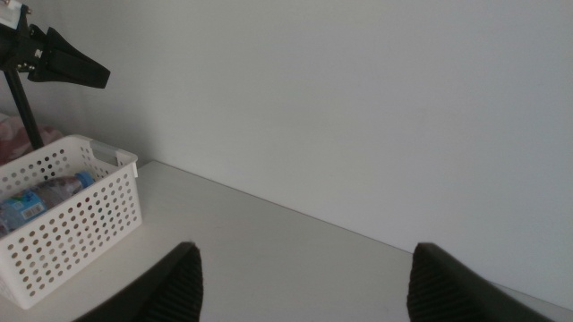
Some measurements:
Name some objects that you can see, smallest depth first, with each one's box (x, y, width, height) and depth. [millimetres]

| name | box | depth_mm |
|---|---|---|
| white plastic basket | [0, 135, 141, 174] | 588 |
| plastic water bottle | [0, 171, 94, 66] | 644 |

